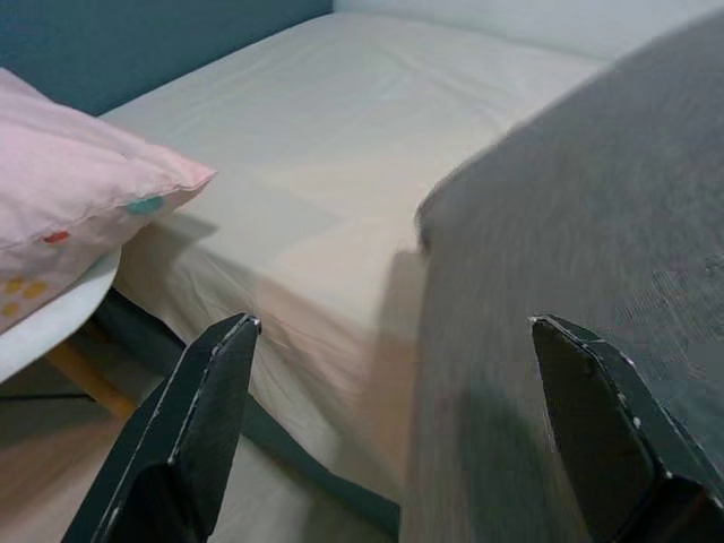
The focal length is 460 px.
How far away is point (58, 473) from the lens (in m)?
0.776

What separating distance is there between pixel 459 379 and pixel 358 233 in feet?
1.202

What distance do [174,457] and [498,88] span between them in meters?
0.862

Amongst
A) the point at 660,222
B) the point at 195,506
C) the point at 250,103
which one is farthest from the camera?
the point at 250,103

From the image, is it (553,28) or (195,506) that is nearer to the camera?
(195,506)

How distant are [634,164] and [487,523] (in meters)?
0.137

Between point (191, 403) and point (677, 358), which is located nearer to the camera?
point (191, 403)

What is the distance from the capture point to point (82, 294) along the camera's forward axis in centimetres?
43.4

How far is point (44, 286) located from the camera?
1.313 feet

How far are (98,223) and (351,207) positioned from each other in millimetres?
262

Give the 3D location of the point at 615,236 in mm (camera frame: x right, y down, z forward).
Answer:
(82, -11, 150)

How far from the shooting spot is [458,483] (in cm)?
12.7

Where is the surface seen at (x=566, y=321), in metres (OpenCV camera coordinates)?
(0.044, 0.011, 0.102)

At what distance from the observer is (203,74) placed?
2.785ft

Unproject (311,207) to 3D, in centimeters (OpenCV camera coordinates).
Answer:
(-6.3, -7.6, 54.5)

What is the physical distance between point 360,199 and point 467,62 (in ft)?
1.646

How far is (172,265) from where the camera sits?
21.28 inches

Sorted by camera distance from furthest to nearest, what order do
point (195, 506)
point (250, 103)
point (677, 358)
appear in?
point (250, 103), point (677, 358), point (195, 506)

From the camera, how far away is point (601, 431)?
0.253 feet

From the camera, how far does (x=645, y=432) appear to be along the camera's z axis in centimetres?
6.8

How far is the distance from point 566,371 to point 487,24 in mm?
1075

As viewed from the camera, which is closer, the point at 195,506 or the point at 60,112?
the point at 195,506

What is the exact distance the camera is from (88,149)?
0.392 meters
